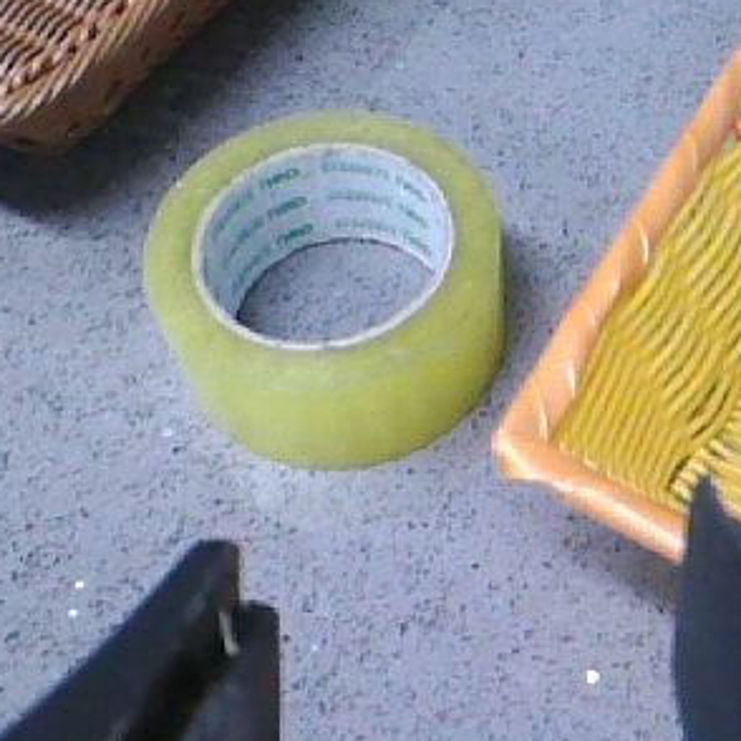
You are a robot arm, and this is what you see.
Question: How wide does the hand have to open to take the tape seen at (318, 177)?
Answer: 4.2in

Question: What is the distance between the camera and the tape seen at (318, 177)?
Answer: 16.6in

